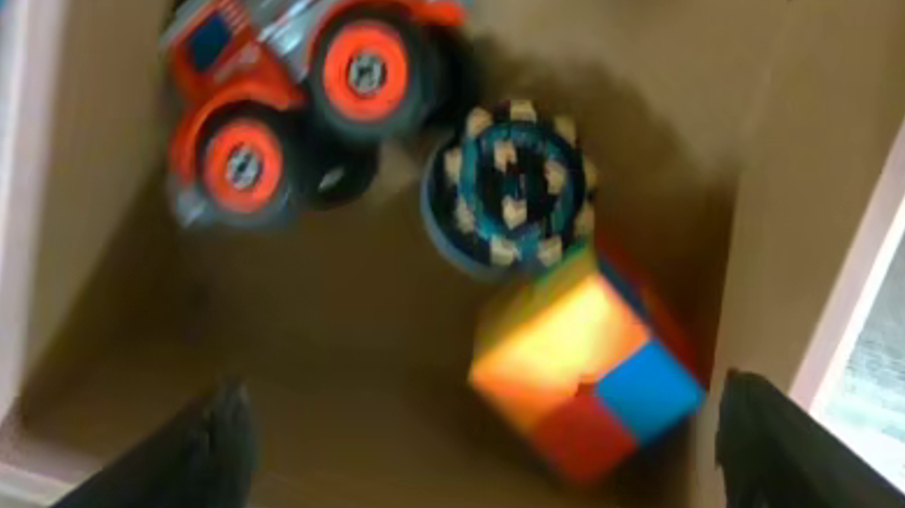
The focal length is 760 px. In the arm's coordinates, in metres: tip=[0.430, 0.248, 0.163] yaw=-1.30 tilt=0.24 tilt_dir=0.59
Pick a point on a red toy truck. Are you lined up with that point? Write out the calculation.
Red toy truck: at (305, 40)
Spot straight below the gripper: (503, 169)
Offset right in the image ~ -0.053 m
Offset up in the image ~ 0.040 m
Image right, in the arm's axes = (cos(yaw), sin(yaw)) = (cos(-1.30), sin(-1.30)) = (0.267, -0.964)
Image up, in the arm's axes = (-sin(yaw), cos(yaw)) = (0.964, 0.267)
Move = offset right * image right + offset up * image up = -0.053 * (0.267, -0.964) + 0.040 * (0.964, 0.267) = (0.024, 0.062) m
New position = tip + move = (0.430, 0.248) + (0.024, 0.062) = (0.454, 0.310) m
Distance to move = sqrt(0.024**2 + 0.062**2) = 0.066 m
Lined up (within 0.02 m)? 0.066 >= 0.02, so no
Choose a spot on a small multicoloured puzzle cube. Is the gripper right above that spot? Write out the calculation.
Small multicoloured puzzle cube: at (583, 374)
Spot straight below the gripper: (503, 169)
Offset right in the image ~ 0.024 m
Offset up in the image ~ -0.055 m
Image right, in the arm's axes = (cos(yaw), sin(yaw)) = (cos(-1.30), sin(-1.30)) = (0.267, -0.964)
Image up, in the arm's axes = (-sin(yaw), cos(yaw)) = (0.964, 0.267)
Move = offset right * image right + offset up * image up = 0.024 * (0.267, -0.964) + (-0.055) * (0.964, 0.267) = (-0.047, -0.038) m
New position = tip + move = (0.430, 0.248) + (-0.047, -0.038) = (0.383, 0.210) m
Distance to move = sqrt((-0.047)**2 + (-0.038)**2) = 0.060 m
Lined up (within 0.02 m)? 0.060 >= 0.02, so no
